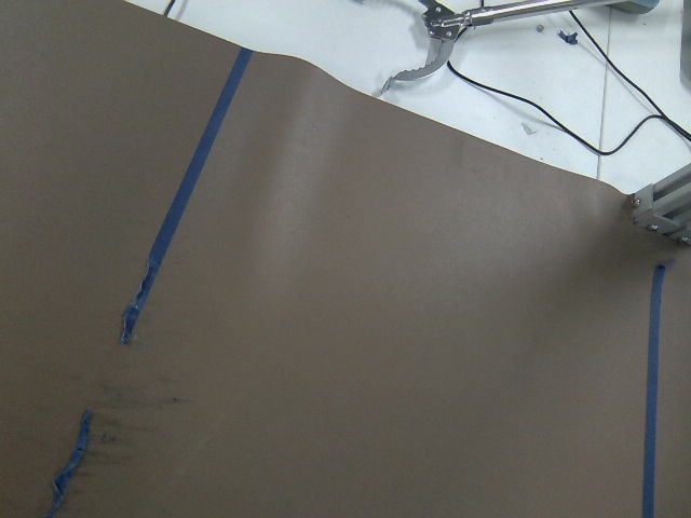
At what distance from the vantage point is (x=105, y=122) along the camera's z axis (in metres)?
0.373

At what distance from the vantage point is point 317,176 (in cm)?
39.8

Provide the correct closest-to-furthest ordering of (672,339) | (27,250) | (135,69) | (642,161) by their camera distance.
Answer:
(27,250), (135,69), (672,339), (642,161)

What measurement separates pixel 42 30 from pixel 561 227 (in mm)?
448

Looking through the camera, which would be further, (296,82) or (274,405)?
(296,82)

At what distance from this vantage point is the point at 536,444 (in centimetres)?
36.6

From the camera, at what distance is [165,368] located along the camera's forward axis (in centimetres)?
32.8

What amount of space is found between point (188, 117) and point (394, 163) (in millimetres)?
168

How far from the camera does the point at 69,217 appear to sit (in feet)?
1.133

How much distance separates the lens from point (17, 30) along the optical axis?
1.245 feet

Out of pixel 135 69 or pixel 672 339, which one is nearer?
pixel 135 69

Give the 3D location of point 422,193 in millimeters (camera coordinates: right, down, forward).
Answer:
(63, -56, 414)

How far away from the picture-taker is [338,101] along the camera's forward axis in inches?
16.70

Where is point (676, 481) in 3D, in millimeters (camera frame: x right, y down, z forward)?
(252, 168, 381)

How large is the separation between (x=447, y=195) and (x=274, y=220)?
0.479ft

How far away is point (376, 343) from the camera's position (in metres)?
0.365

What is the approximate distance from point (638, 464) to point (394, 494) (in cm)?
19.5

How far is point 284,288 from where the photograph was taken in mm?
363

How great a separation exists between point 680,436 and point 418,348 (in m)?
0.226

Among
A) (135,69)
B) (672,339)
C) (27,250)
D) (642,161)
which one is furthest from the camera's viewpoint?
(642,161)

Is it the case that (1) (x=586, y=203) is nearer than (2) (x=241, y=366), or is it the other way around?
(2) (x=241, y=366)

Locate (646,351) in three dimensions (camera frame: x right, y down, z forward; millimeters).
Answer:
(248, 74, 413)

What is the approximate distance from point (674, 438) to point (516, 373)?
0.461 ft
